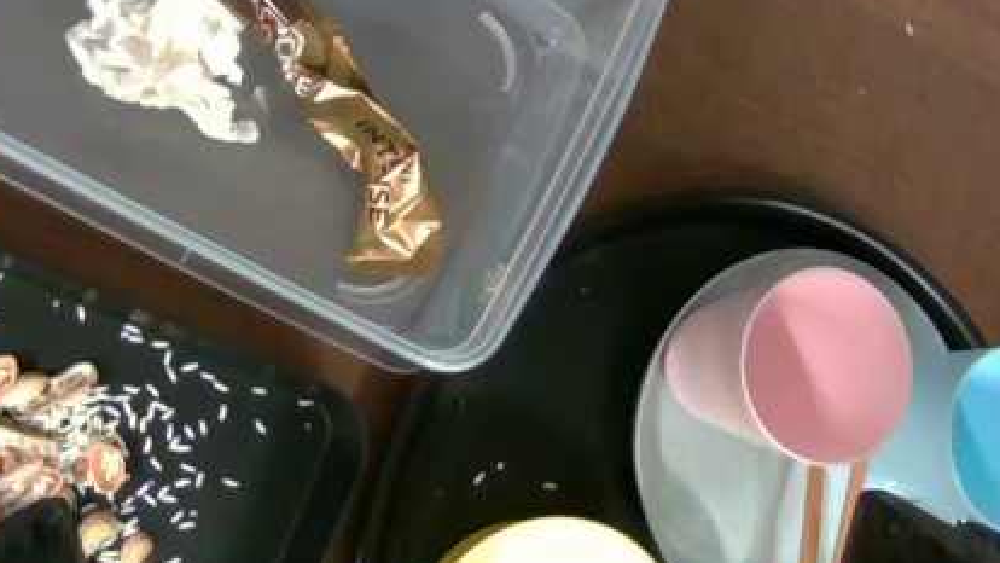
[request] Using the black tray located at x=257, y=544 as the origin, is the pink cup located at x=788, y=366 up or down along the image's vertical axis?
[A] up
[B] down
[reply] A
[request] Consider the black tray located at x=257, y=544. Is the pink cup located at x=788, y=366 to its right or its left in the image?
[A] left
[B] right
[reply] B
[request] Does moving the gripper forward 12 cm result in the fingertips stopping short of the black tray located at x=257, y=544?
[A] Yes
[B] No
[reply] A
